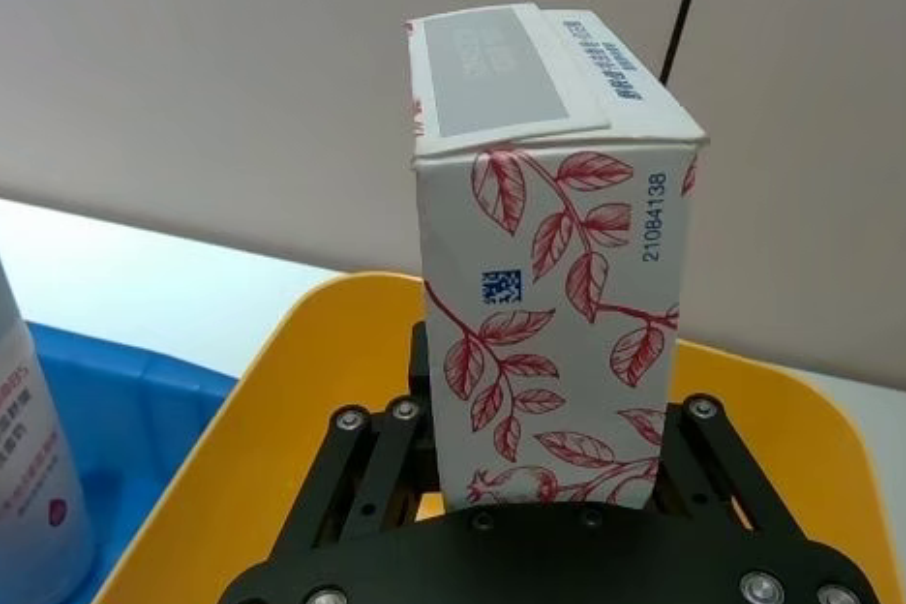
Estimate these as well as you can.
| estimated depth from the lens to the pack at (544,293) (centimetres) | 10.5 |
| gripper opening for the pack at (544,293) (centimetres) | 3.5 |
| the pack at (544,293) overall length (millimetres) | 86 |
